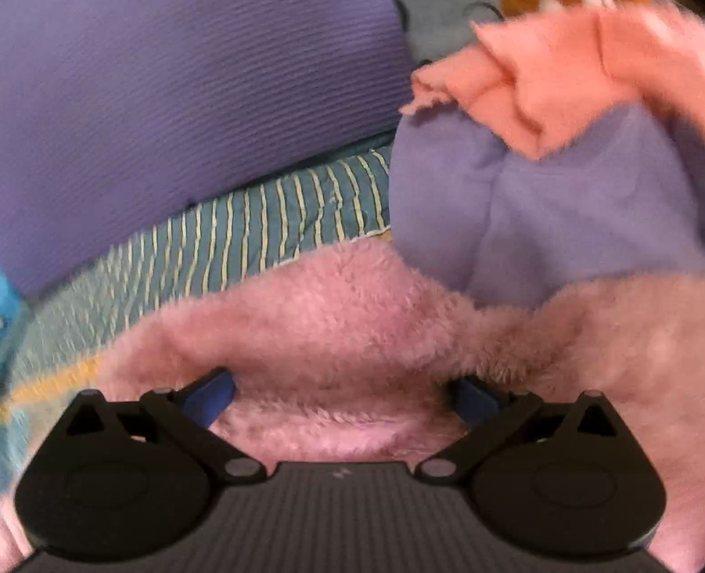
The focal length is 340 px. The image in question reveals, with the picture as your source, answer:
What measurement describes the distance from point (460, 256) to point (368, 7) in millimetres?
200

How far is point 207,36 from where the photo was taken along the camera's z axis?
0.174 meters

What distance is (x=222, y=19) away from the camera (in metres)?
0.169

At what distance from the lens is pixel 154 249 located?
0.253 metres

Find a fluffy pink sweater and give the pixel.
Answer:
(336, 327)

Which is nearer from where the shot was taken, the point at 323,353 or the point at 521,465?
the point at 521,465

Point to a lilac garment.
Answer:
(548, 206)

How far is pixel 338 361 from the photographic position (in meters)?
0.128

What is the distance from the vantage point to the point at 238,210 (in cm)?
25.6

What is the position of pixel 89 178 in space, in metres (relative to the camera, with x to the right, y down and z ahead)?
(-0.230, -0.096, 0.213)

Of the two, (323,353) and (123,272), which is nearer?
(323,353)

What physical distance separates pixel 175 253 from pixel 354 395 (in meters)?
0.203

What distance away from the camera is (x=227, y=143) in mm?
229

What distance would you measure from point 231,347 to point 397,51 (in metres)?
0.238

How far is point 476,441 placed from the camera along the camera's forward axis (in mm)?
67

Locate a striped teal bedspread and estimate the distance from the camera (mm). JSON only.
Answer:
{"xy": [247, 233], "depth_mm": 246}

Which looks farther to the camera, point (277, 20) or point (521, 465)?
point (277, 20)

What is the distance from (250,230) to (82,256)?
19.6 cm

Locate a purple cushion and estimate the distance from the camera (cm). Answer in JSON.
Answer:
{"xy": [175, 98], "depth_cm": 19.7}

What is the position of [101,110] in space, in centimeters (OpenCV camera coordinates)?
(-20.2, -14.4, 18.3)

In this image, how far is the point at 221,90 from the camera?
0.203 m
